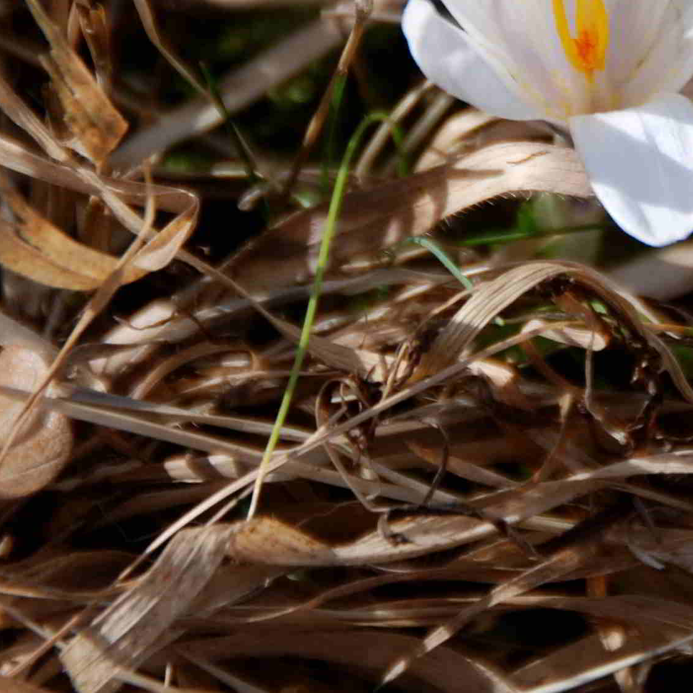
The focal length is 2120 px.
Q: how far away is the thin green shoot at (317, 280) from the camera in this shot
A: It's roughly 19.6 cm from the lens.
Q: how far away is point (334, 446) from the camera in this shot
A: It's roughly 19.3 cm from the lens.
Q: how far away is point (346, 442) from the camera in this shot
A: It's roughly 19.1 cm from the lens.
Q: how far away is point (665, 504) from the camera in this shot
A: It's roughly 19.8 cm from the lens.
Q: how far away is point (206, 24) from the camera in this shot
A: It's roughly 24.3 cm from the lens.
